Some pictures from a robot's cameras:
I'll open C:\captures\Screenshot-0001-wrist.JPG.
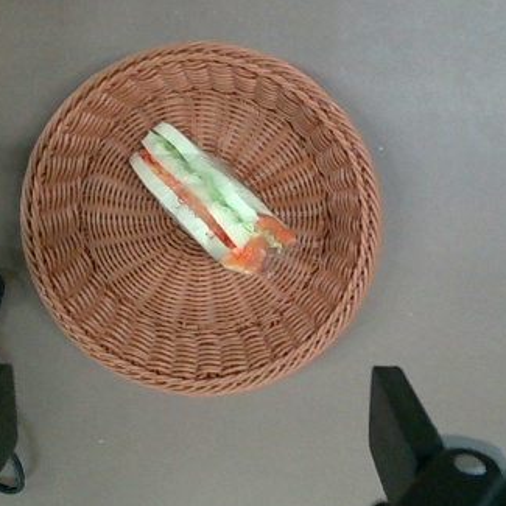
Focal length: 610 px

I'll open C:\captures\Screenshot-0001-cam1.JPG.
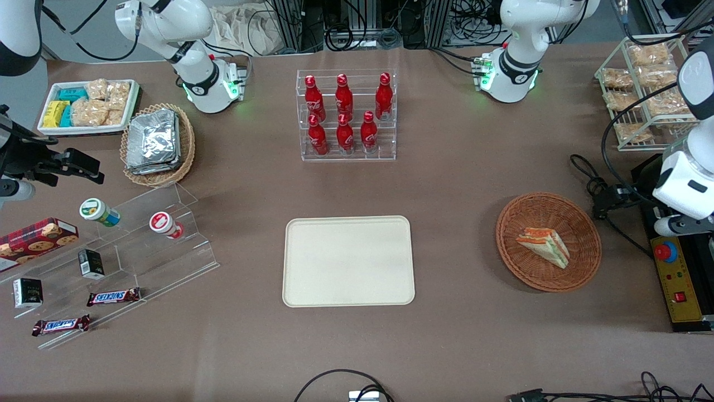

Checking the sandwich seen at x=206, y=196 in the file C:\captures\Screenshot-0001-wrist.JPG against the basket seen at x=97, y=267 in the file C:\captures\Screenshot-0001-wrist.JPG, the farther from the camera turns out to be the basket.
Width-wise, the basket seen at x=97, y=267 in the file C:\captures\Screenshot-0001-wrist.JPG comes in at 29.3 cm.
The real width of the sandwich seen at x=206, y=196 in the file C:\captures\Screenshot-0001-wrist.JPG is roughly 5.3 cm.
